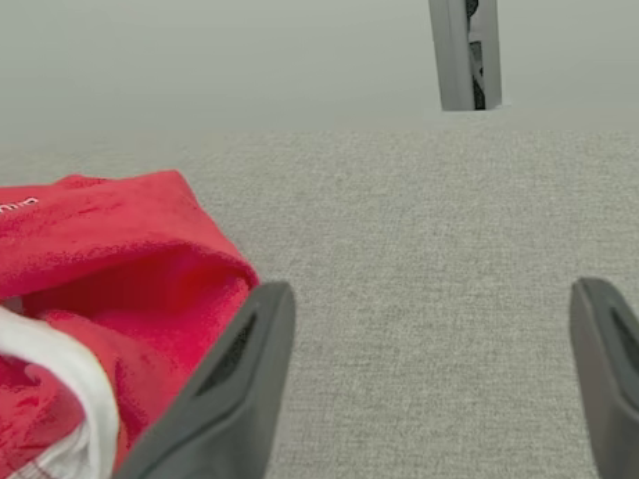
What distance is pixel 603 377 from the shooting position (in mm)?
82

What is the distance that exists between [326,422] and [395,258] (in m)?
0.09

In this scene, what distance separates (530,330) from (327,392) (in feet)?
0.24

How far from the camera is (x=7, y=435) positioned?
6.38 inches

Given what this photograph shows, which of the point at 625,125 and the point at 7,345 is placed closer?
the point at 7,345

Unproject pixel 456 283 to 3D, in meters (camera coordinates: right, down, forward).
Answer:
(0.052, 0.017, 0.260)

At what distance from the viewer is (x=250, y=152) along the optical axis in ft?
1.35

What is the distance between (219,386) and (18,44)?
800 millimetres

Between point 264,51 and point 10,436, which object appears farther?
point 264,51

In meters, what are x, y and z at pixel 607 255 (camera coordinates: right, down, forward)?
(0.112, 0.006, 0.256)

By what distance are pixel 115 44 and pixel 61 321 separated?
61.8 centimetres

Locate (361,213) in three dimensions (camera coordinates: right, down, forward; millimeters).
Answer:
(19, -12, 317)

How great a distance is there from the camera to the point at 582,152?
0.34 m

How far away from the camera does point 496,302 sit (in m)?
0.25

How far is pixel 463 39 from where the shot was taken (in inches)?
26.61

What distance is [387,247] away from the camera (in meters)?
0.29

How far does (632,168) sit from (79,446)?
0.27m

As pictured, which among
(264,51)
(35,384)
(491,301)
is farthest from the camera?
(264,51)

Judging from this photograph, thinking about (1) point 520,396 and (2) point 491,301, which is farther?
(2) point 491,301

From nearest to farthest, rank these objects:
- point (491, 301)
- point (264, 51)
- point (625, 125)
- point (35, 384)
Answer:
point (35, 384) → point (491, 301) → point (625, 125) → point (264, 51)

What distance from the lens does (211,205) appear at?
34.9 cm

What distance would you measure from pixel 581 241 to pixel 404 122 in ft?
0.57

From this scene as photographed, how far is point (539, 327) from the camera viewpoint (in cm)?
23.1
